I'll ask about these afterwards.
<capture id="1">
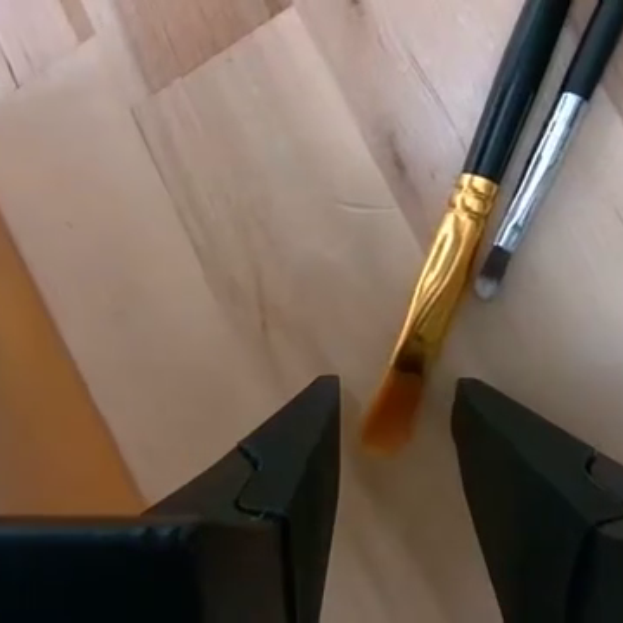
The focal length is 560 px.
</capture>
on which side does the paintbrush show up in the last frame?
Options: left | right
right
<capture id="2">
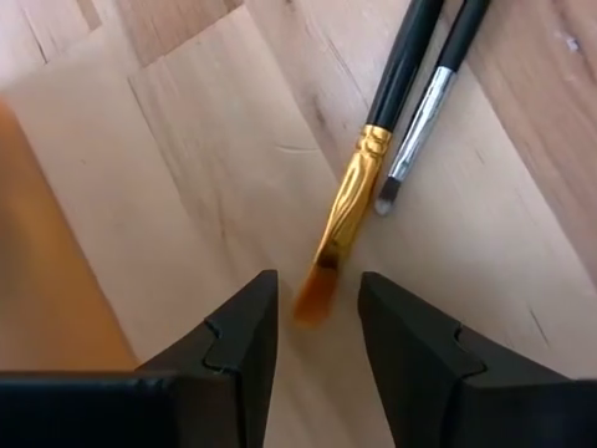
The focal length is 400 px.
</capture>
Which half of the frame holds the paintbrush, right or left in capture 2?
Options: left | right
right
